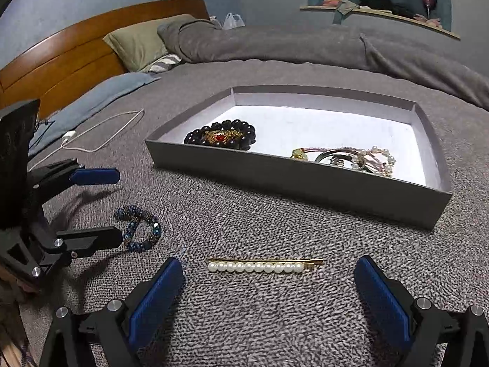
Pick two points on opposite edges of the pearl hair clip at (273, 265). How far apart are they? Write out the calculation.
Actual size ≈ 6.5 cm
Endpoints: (207, 265), (315, 266)
Size in the image = sqrt((315 - 207)^2 + (266 - 265)^2) = 108 px
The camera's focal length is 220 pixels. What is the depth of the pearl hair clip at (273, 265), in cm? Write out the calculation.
Distance = focal length * actual size / size in the image = 220 * 6.5 / 108 = 13.2 cm
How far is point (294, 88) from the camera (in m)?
0.29
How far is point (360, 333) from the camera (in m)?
0.09
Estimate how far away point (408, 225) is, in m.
0.13
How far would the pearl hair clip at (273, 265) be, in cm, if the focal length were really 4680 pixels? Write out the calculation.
Distance = focal length * actual size / size in the image = 4680 * 6.5 / 108 = 281.7 cm
